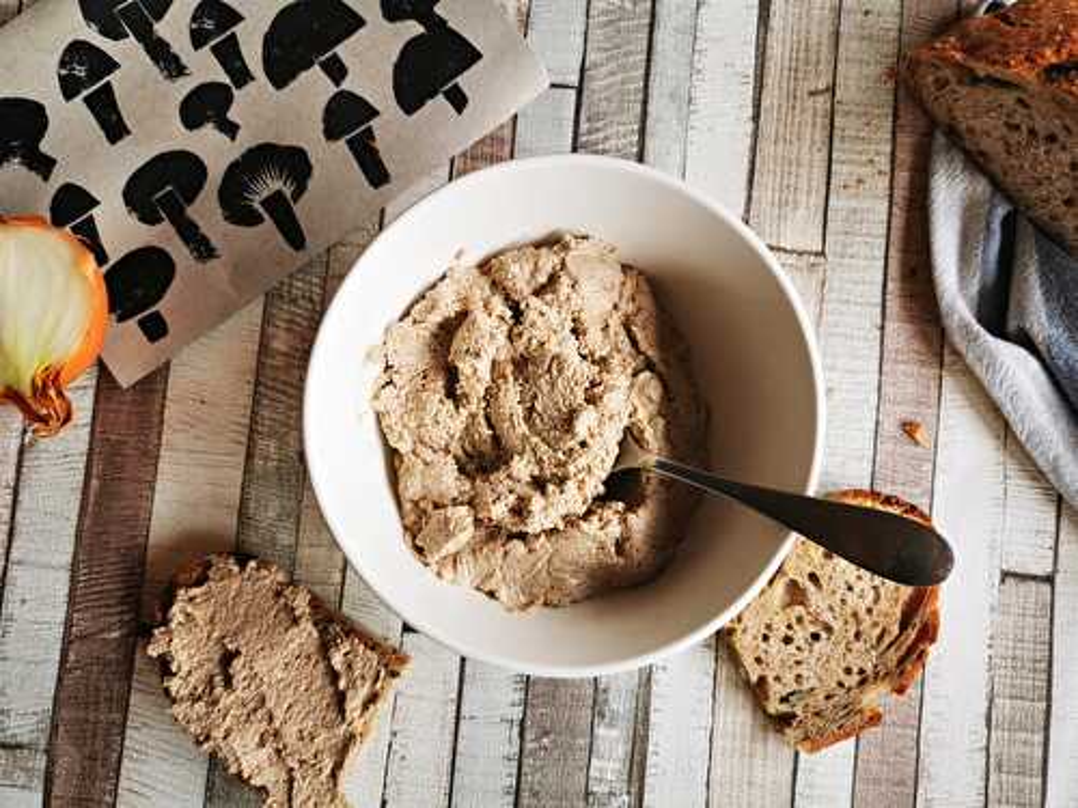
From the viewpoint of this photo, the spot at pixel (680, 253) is 65.9 cm away.
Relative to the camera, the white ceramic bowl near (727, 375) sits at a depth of 67.0 cm.
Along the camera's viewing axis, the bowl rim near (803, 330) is 63.3 cm out.
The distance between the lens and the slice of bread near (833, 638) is 71.7 cm.
